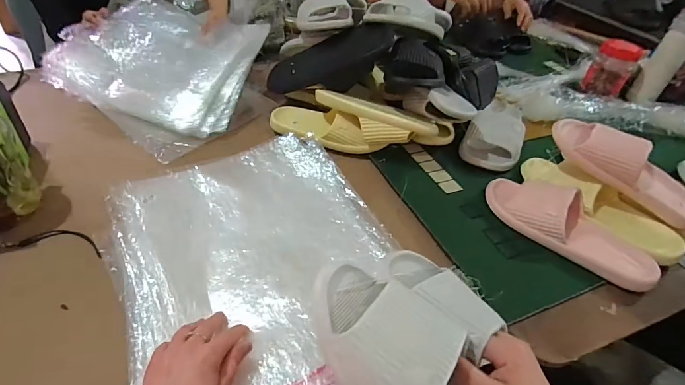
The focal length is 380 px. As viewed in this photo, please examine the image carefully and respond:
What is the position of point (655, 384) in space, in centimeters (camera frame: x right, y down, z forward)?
(49.1, 30.3, 65.2)

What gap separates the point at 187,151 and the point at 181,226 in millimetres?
225

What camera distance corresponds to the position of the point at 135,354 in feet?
1.38

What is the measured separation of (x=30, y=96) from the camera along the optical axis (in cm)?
78.0

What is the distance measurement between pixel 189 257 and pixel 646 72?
3.813ft

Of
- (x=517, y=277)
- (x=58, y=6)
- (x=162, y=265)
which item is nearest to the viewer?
(x=162, y=265)

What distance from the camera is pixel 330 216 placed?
59.7cm

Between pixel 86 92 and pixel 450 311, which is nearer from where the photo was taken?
pixel 450 311

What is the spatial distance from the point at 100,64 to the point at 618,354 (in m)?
1.12

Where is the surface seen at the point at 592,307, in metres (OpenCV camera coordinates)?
(0.348, 0.161, 0.570)

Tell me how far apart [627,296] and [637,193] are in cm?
18.2

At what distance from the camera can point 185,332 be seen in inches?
15.98

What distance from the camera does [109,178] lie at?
63.7cm

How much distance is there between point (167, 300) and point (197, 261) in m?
0.07

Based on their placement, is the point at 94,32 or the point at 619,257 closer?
the point at 619,257

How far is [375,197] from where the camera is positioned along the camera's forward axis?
67.9cm

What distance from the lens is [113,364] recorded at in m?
0.50

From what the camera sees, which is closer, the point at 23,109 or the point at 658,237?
the point at 658,237

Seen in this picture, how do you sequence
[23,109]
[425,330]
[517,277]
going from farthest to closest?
[23,109] → [517,277] → [425,330]

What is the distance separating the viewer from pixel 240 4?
1011 mm

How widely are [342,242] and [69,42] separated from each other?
73.2cm

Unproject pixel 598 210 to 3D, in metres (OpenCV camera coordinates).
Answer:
(0.455, 0.031, 0.720)

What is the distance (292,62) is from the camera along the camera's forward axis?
2.586ft
